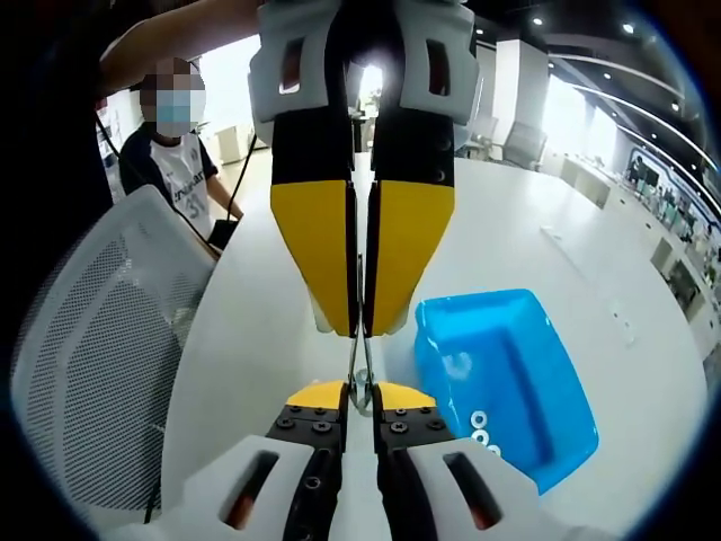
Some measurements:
Query: Work out how far the spot at pixel (x=477, y=233) is from the camera's viewpoint. (Unit: mm) A rough figure will do.
Result: 347
Query: What is the depth value of the spot at pixel (x=508, y=360), in mm? A rough figure will do.
Result: 186
Query: For this image, determine the depth of the spot at pixel (x=532, y=143). (Unit: mm) A rough figure will do.
Result: 1685
Query: Is it the case that the spot at pixel (x=507, y=267) lies farther from the camera than the spot at pixel (x=492, y=374)? (yes/no)
Result: yes
